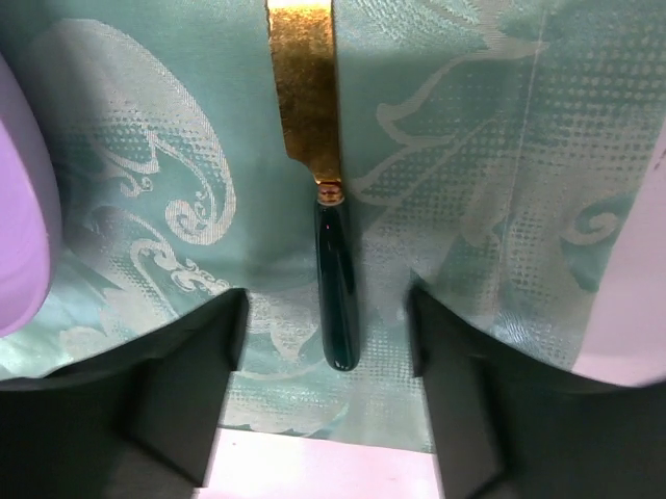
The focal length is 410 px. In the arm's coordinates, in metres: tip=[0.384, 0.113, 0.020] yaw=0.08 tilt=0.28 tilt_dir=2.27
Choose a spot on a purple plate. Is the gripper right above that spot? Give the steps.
Purple plate: pixel (19, 243)
Going straight down, the gripper lands at: (326, 298)
Gap right in the picture: about -0.119 m
Gap up in the picture: about 0.013 m
Picture right, in the arm's axes = (cos(yaw), sin(yaw)) = (cos(0.08), sin(0.08)) = (0.997, 0.080)
Picture up, in the arm's axes = (-sin(yaw), cos(yaw)) = (-0.080, 0.997)
Move = gap right * picture right + gap up * picture up = -0.119 * (0.997, 0.080) + 0.013 * (-0.080, 0.997) = (-0.120, 0.003) m
New position = tip + move = (0.384, 0.113) + (-0.120, 0.003) = (0.264, 0.116) m
Distance to move = sqrt((-0.120)^2 + 0.003^2) = 0.120 m
Lined up (within 0.02 m)? 0.120 >= 0.02, so no
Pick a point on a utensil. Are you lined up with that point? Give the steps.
Utensil: pixel (302, 35)
Going straight down, the gripper lands at: (326, 298)
Gap right in the picture: about -0.004 m
Gap up in the picture: about 0.087 m
Picture right, in the arm's axes = (cos(yaw), sin(yaw)) = (cos(0.08), sin(0.08)) = (0.997, 0.080)
Picture up, in the arm's axes = (-sin(yaw), cos(yaw)) = (-0.080, 0.997)
Move = gap right * picture right + gap up * picture up = -0.004 * (0.997, 0.080) + 0.087 * (-0.080, 0.997) = (-0.011, 0.086) m
New position = tip + move = (0.384, 0.113) + (-0.011, 0.086) = (0.373, 0.199) m
Distance to move = sqrt((-0.011)^2 + 0.086^2) = 0.087 m
Lined up (within 0.02 m)? 0.087 >= 0.02, so no
